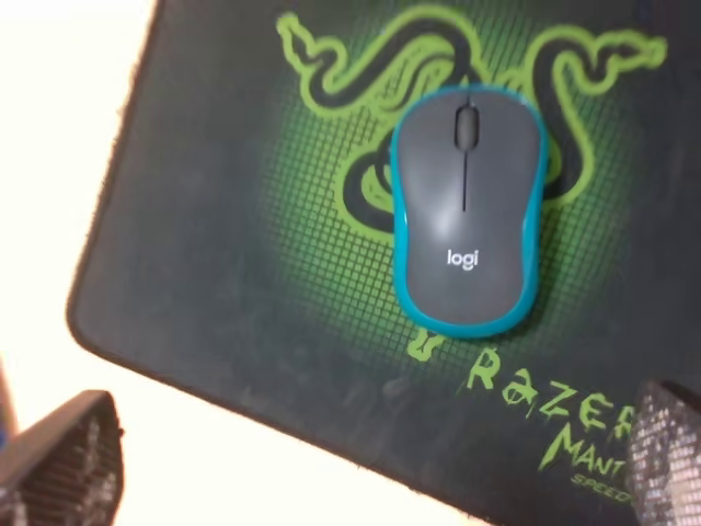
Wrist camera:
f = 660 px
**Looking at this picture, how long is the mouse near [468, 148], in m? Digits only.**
0.097

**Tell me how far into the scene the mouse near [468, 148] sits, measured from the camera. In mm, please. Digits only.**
248

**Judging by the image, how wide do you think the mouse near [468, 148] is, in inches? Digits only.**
2.1

